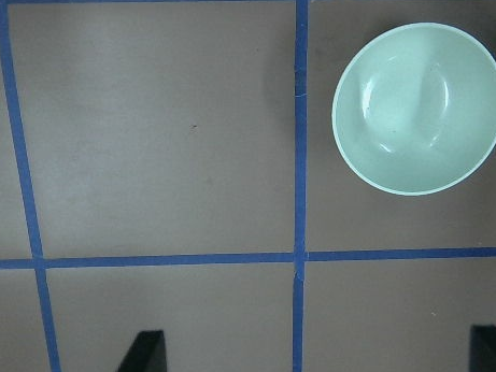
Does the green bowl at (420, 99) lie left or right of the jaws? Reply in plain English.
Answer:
With respect to the fingers, the green bowl at (420, 99) is located on the right.
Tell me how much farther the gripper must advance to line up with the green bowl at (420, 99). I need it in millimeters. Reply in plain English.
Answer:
The forward distance from the fingertips along the gripper's pointing direction to the green bowl at (420, 99) is 285 millimetres.
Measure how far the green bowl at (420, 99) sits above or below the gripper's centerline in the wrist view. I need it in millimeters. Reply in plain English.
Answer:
According to the wrist camera, the green bowl at (420, 99) sits relative to the claw's center line at 79 millimetres up.
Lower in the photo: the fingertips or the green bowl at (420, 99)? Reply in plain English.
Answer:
In the photo, the fingertips appear lower than the green bowl at (420, 99).
